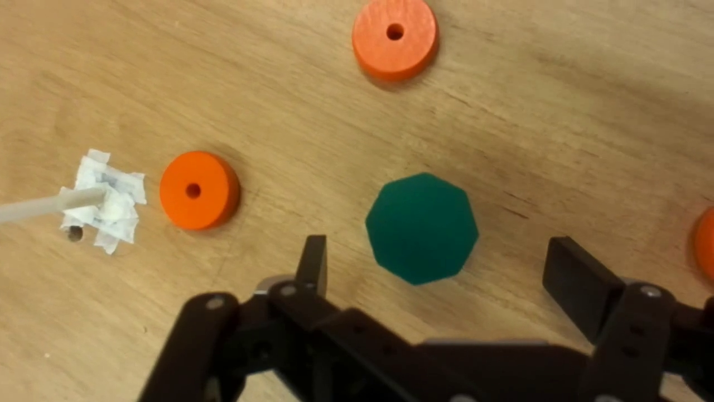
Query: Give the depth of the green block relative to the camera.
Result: Somewhere near 13.9 centimetres.
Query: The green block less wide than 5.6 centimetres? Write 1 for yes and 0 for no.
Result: 1
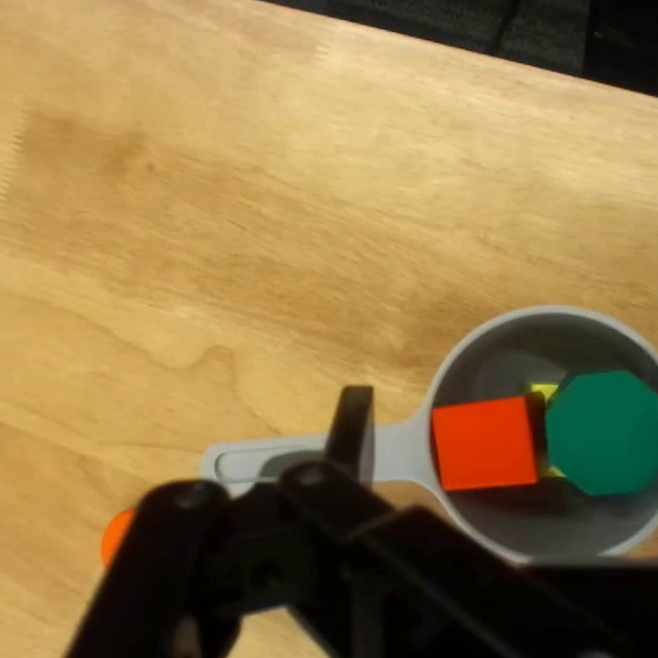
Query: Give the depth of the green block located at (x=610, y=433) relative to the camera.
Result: Somewhere near 21.2 centimetres.
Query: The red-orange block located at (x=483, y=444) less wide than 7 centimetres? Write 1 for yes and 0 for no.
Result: 1
